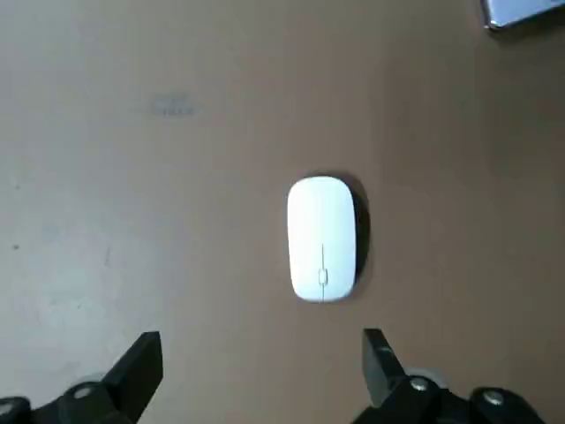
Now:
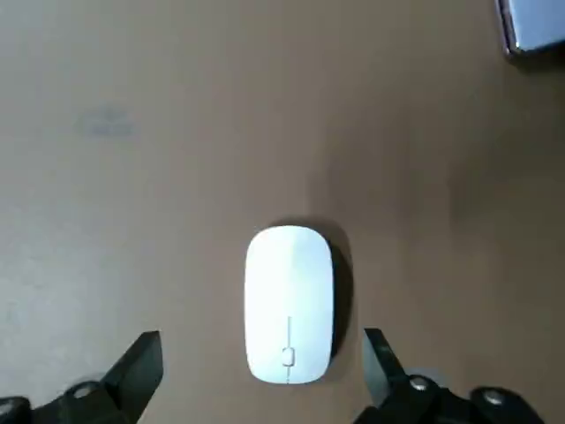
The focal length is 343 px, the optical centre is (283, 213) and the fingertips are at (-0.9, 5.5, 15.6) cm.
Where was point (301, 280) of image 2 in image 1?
[330, 217]
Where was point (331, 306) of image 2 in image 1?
[354, 236]
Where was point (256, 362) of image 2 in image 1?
[298, 282]
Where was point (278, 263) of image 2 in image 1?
[312, 205]
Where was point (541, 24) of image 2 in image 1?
[511, 5]
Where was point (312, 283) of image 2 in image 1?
[338, 219]
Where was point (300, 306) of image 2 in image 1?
[330, 236]
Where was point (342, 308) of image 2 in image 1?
[363, 235]
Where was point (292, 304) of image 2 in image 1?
[324, 235]
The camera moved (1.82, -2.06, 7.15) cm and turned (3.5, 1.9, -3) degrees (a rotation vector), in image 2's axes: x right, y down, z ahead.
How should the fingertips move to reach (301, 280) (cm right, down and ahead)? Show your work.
Match in image 1: (330, 217)
Lens distortion: small
Without the rotation = (330, 217) rotated by (-3.5, -1.9, 3) degrees = (318, 240)
Parallax in y = 240 - 280 = -40 px
Pixels from centre = 240 - 213 = 27 px
Depth = (focal length × move down - pixels from centre × move ahead) / parallax = (343 × (-2.06) - 27 × 7.15) / (-40) = (-706.58 - 193.05) / (-40) = -899.63 / (-40) = 22.5 cm
Right of the camera = (x - centre x) × depth / focal length = (301 - 283) × 22.5 / 343 = 1.2 cm
Down from the camera = (y - centre y) × depth / focal length = (280 - 213) × 22.5 / 343 = 4.4 cm
From the fingertips = (right, down, depth) - fingertips = (1.2, 4.4, 22.5) - (-0.9, 5.5, 15.6) = (2.1, -1.1, 6.9) cm
Is that point where the fingertips would close? no
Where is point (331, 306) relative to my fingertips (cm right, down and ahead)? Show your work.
Match in image 1: (354, 236)
Lens distortion: small
Without the rotation = (354, 236) rotated by (-3.5, -1.9, 3) degrees = (341, 260)
Parallax in y = 260 - 306 = -46 px
Pixels from centre = 260 - 213 = 47 px
Depth = (focal length × move down - pixels from centre × move ahead) / parallax = (343 × (-2.06) - 47 × 7.15) / (-46) = (-706.58 - 336.05) / (-46) = -1042.63 / (-46) = 22.7 cm
Right of the camera = (x - centre x) × depth / focal length = (331 - 283) × 22.7 / 343 = 3.2 cm
Down from the camera = (y - centre y) × depth / focal length = (306 - 213) × 22.7 / 343 = 6.2 cm
From the fingertips = (right, down, depth) - fingertips = (3.2, 6.2, 22.7) - (-0.9, 5.5, 15.6) = (4.1, 0.7, 7.1) cm
Is that point where the fingertips would close? no
